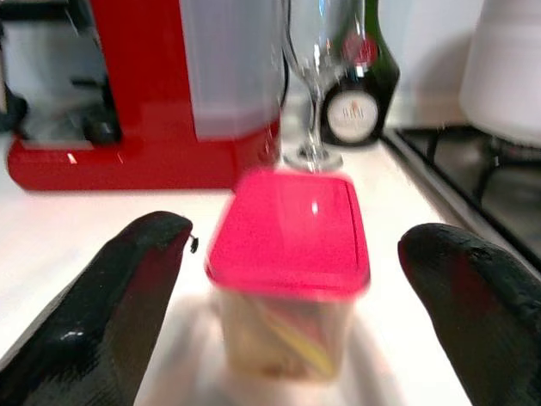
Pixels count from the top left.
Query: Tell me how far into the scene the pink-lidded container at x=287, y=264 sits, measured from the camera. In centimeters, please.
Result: It's 12.8 centimeters away.
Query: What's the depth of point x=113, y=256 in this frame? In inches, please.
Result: The depth is 2.7 inches.
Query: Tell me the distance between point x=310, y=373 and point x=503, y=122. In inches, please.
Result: Roughly 10.9 inches in a straight line.
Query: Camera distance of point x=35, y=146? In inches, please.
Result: 12.2 inches from the camera.
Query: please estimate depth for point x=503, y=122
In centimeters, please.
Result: Depth: 30.1 centimeters.
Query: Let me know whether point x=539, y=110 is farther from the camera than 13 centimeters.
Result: Yes.
